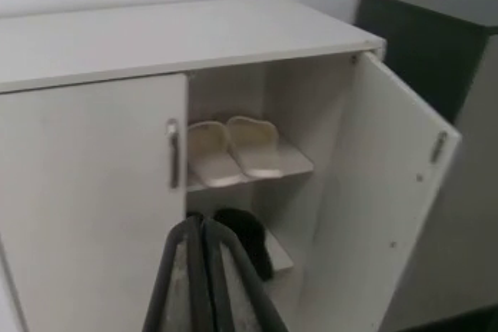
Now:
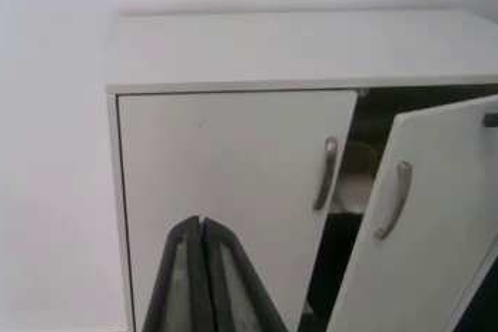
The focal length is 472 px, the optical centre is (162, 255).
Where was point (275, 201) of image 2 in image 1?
[133, 185]
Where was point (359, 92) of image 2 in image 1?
[189, 74]
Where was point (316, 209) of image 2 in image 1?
[173, 188]
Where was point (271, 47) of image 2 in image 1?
[107, 42]
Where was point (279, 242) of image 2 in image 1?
[146, 224]
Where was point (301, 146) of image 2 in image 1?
[145, 131]
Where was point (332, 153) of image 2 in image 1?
[175, 134]
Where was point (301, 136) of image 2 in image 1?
[143, 121]
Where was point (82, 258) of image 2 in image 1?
out of view
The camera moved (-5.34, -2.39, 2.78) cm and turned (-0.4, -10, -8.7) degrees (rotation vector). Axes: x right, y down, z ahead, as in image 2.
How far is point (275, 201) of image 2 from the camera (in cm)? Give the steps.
In image 1: (133, 185)
Lens distortion: small
Corrected for the turn = (133, 185) rotated by (0.4, 10, 8.7) degrees = (227, 184)
Disparity in x = 227 - 275 = -48 px
Pixels from centre = 227 - 162 = 65 px
Depth = (focal length * move right - pixels from centre * move ahead) / disparity = (472 * (-5.34) - 65 * 2.78) / (-48) = (-2520.48 - 180.7) / (-48) = -2701.18 / (-48) = 56.3 cm
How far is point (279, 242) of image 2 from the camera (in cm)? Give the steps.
In image 1: (146, 224)
Lens distortion: small
Corrected for the turn = (146, 224) rotated by (0.4, 10, 8.7) degrees = (234, 225)
Disparity in x = 234 - 279 = -45 px
Pixels from centre = 234 - 162 = 72 px
Depth = (focal length * move right - pixels from centre * move ahead) / disparity = (472 * (-5.34) - 72 * 2.78) / (-45) = (-2520.48 - 200.16) / (-45) = -2720.64 / (-45) = 60.5 cm
